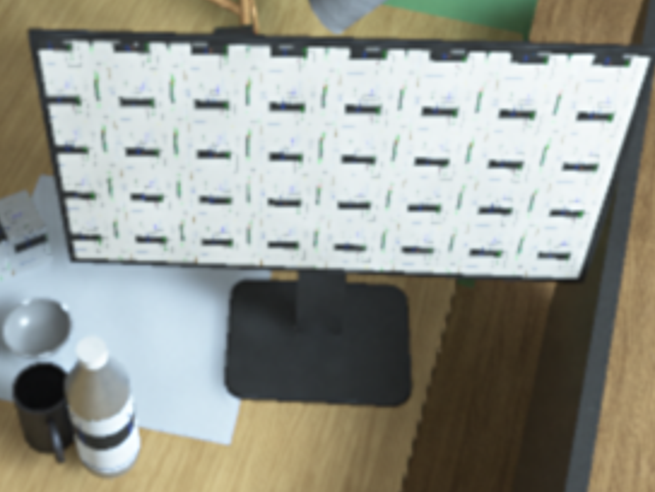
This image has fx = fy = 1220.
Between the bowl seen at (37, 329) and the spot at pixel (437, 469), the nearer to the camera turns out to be the bowl seen at (37, 329).
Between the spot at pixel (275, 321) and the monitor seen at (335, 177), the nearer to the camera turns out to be the monitor seen at (335, 177).
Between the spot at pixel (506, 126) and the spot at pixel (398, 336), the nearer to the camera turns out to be the spot at pixel (506, 126).
